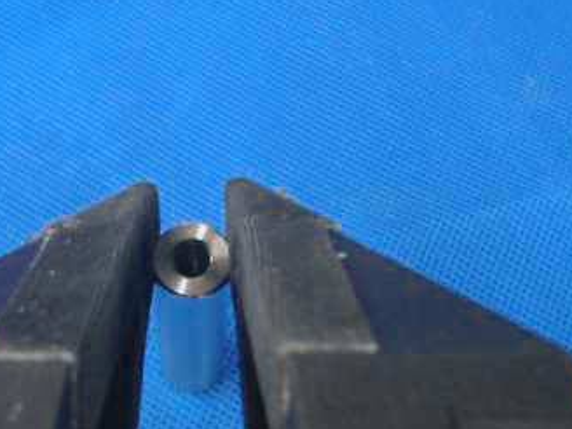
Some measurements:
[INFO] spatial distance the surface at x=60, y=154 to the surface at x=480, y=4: 0.099m
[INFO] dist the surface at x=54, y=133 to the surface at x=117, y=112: 0.014m
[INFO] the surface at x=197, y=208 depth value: 0.220m
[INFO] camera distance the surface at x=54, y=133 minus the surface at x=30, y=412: 0.144m
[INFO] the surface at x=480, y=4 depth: 0.253m
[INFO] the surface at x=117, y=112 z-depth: 0.228m
